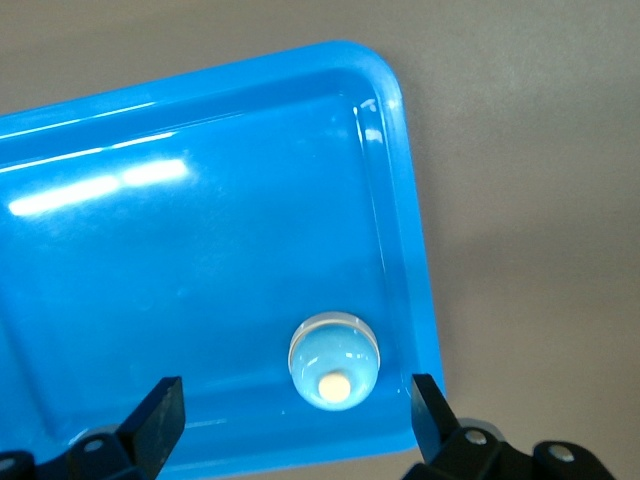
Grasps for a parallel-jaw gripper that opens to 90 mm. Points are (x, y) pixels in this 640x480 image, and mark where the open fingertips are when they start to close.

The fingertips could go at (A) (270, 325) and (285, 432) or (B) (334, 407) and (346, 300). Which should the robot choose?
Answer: B

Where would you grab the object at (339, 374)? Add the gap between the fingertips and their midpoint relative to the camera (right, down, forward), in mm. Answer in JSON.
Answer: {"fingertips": [[273, 353], [394, 353]], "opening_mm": 83, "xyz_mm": [8, 77, 265]}

